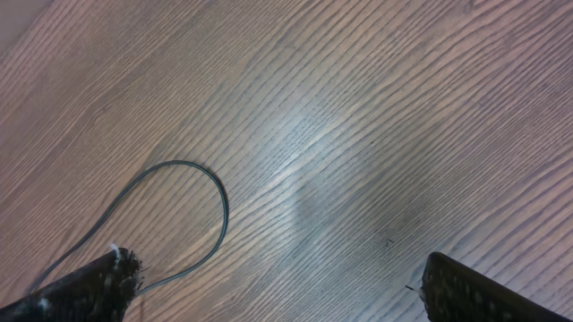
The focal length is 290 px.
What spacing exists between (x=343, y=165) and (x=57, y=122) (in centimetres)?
36.6

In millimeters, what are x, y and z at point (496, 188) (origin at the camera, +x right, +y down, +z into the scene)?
(205, 27, 278)

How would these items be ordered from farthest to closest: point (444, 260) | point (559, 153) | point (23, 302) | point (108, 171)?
point (108, 171)
point (559, 153)
point (444, 260)
point (23, 302)

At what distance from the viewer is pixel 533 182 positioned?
27.3 cm

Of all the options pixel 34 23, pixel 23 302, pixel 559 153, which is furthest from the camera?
pixel 34 23

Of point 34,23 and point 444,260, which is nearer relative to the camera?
point 444,260

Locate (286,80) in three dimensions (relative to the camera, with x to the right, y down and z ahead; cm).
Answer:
(0.2, -8.7, 32.1)

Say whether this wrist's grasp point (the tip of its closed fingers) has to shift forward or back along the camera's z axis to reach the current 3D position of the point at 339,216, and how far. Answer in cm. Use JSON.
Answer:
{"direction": "forward", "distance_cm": 20.9}

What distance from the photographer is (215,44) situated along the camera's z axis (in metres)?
0.338

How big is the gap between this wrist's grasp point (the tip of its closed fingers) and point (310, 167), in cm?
22.0

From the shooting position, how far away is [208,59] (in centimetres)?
33.9

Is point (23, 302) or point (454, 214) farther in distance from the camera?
point (454, 214)

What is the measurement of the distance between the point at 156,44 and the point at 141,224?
8.60 inches

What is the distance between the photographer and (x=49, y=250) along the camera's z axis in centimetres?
36.7

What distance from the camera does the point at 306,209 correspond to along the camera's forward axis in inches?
12.23

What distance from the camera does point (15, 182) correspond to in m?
0.381

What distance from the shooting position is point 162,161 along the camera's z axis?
1.128 ft

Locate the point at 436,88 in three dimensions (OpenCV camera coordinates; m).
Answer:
(0.154, -0.072, 0.292)

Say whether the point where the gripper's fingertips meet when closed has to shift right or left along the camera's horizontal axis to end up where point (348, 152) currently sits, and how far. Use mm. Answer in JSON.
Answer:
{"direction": "right", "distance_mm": 68}

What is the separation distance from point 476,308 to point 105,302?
0.320ft

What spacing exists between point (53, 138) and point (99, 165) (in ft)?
0.264

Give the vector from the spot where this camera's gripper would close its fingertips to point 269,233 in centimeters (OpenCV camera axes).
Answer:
(-1.5, 4.6, 22.2)

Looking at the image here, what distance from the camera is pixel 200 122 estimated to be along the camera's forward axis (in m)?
0.337

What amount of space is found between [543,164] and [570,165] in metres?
0.022

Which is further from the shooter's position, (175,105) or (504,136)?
(175,105)

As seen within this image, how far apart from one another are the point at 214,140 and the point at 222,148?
13 mm

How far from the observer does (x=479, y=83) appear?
285mm
